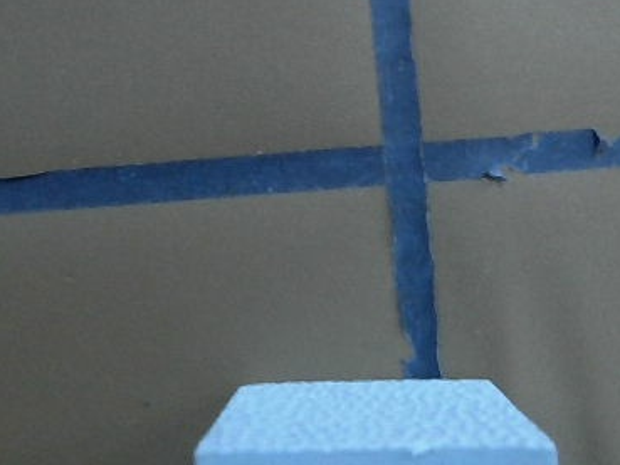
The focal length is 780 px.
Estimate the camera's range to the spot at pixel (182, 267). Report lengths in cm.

18.7 centimeters

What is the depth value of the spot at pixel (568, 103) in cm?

18.6 centimeters

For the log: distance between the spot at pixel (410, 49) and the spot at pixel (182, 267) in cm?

7.6 centimeters

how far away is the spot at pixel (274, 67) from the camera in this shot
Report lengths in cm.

18.7 centimeters

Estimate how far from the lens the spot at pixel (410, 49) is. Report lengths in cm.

18.6 centimeters

